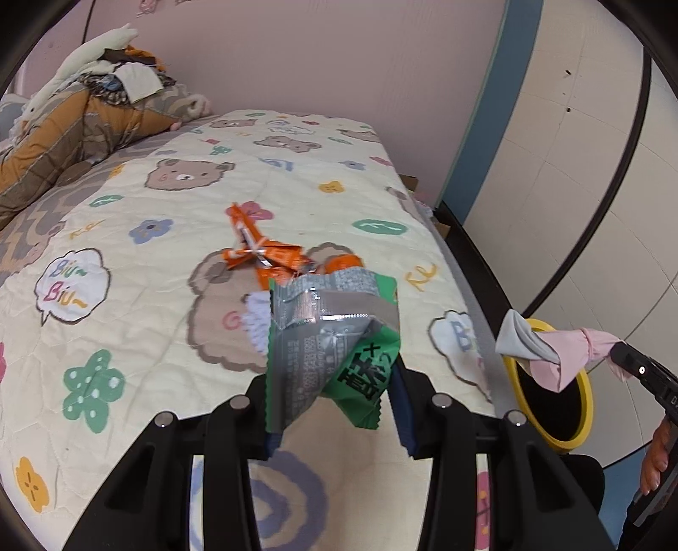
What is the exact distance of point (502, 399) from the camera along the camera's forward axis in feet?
0.903

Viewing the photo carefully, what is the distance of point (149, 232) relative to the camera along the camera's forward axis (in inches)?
13.11

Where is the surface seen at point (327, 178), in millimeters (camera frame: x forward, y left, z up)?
(582, 27, 261)

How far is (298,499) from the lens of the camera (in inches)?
5.87

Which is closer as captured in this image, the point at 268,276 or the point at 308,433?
the point at 308,433

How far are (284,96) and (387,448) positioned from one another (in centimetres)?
169.6

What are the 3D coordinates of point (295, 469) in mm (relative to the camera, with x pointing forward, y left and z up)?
(168, 35, -144)

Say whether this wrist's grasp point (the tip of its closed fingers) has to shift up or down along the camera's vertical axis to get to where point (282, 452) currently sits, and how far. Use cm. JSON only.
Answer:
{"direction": "down", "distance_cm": 9.8}

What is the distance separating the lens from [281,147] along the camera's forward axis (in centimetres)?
72.9

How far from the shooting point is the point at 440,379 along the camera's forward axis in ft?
0.819

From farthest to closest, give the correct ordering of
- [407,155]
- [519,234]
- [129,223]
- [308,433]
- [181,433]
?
[407,155] → [519,234] → [129,223] → [308,433] → [181,433]

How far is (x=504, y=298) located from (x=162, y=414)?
1.313 meters

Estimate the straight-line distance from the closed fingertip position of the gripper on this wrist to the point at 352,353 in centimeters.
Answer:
3.7

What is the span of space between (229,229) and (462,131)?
67.33 inches

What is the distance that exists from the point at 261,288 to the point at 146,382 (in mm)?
173

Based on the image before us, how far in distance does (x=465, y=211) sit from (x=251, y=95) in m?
1.515

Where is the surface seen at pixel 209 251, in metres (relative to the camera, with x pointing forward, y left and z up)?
(0.333, 0.182, 0.052)

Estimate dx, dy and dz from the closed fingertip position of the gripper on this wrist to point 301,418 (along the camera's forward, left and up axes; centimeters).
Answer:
(7.4, 3.3, -7.8)

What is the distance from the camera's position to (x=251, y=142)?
740 mm

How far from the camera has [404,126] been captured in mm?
1392

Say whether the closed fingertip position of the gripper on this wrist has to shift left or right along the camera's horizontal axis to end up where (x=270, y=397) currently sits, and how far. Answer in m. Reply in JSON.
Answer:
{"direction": "left", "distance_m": 0.021}

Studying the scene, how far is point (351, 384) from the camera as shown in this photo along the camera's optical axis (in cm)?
9.6

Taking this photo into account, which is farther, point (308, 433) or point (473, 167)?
point (473, 167)

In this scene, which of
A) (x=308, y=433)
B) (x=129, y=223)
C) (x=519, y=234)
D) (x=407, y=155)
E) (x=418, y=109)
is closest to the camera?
(x=308, y=433)

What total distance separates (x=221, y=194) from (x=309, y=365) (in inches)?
18.99

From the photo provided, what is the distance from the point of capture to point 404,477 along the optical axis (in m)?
0.173

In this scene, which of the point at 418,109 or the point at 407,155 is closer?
the point at 418,109
